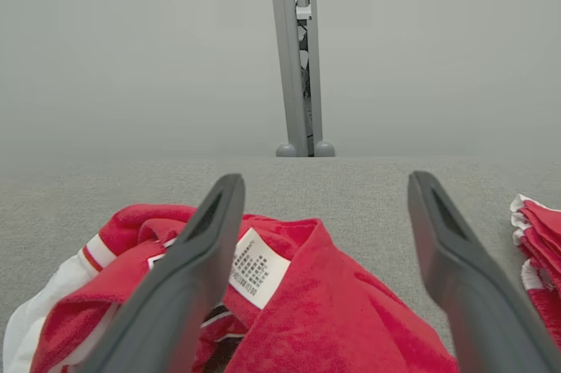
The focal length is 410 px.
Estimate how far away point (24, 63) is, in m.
0.732
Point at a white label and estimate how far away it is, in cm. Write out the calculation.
Pixel: (259, 266)
Opposite edges: (237, 289), (272, 250)
Size in the image = √((272 - 237)² + (289 - 250)²) = 52 px
Actual size ≈ 2.4 cm
Depth = focal length · actual size / size in the image = 410 · 2.4 / 52 = 18.9 cm
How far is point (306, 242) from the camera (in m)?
0.212
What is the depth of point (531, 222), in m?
0.284
